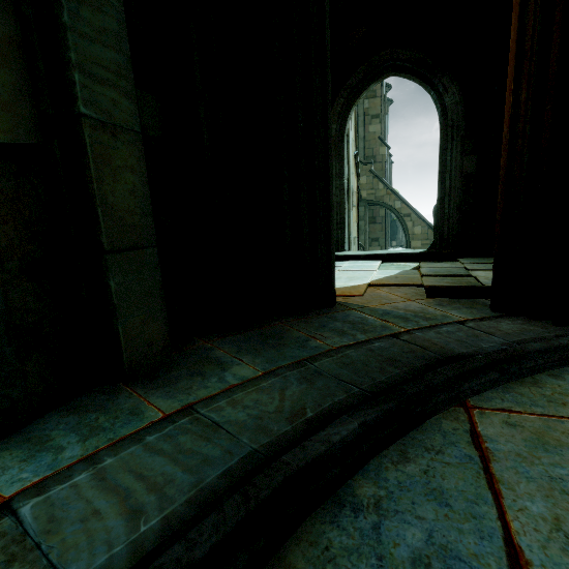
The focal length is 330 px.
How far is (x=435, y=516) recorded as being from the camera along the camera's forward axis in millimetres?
1182

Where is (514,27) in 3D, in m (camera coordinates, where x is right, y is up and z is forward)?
(2.07, 2.29, 3.03)

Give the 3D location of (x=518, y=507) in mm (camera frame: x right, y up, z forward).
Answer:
(884, -843, 1196)

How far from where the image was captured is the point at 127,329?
231 cm

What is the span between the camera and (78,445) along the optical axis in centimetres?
164

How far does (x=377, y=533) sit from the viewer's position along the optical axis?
1132mm

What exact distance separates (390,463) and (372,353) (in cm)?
115

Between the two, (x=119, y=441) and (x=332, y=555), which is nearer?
(x=332, y=555)

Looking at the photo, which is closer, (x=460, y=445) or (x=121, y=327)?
(x=460, y=445)

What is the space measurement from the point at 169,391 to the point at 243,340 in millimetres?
978

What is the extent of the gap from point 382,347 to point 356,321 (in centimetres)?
75

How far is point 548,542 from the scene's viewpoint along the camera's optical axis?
106cm

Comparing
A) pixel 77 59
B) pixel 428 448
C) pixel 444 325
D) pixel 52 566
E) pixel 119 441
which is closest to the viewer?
pixel 52 566

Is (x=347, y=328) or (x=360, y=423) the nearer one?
(x=360, y=423)

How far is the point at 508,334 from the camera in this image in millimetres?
2775

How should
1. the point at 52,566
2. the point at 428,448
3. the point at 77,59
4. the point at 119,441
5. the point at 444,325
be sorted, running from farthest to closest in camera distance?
the point at 444,325
the point at 77,59
the point at 119,441
the point at 428,448
the point at 52,566

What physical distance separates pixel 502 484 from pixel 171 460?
1.42m

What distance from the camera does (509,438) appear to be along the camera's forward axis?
1.58m

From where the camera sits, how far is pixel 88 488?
4.43 feet

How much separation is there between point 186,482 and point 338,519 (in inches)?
24.8

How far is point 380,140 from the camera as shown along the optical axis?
98.1 feet

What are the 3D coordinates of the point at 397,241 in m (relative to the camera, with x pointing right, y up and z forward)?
(12.73, 4.71, 37.13)

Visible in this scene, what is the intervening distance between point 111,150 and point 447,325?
3091 millimetres
